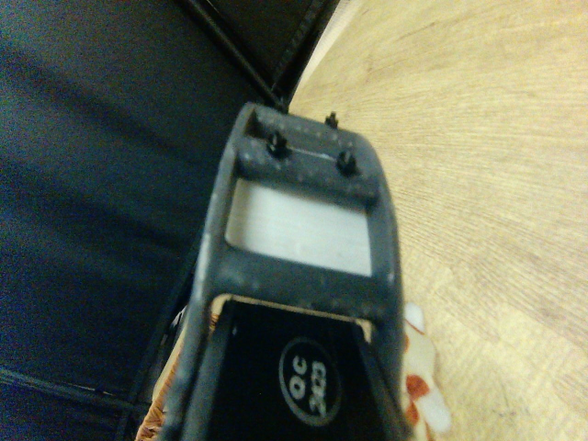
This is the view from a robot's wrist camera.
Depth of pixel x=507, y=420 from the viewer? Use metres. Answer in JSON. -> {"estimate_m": 0.11}
